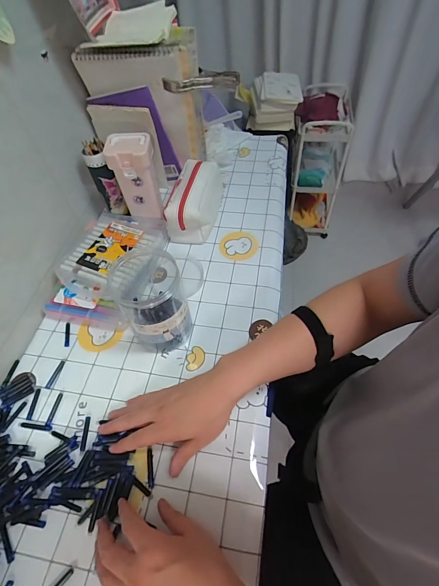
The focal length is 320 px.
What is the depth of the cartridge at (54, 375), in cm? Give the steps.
Opposite edges: (64, 360), (47, 389)
True span: about 5.3 cm
Span in the image = sqrt((64 - 47)^2 + (389 - 360)^2) = 34 px
Distance = focal length * true span / span in the image = 320 * 5.3 / 34 = 49.9 cm
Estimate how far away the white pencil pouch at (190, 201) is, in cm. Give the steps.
Opposite edges: (203, 161), (183, 243)
True span: about 18.3 cm
Span in the image = sqrt((203 - 183)^2 + (243 - 161)^2) = 84 px
Distance = focal length * true span / span in the image = 320 * 18.3 / 84 = 69.7 cm
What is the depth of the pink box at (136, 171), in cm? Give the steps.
Opposite edges: (127, 133), (141, 218)
True span: about 17.2 cm
Span in the image = sqrt((141 - 127)^2 + (218 - 133)^2) = 86 px
Distance = focal length * true span / span in the image = 320 * 17.2 / 86 = 64.0 cm
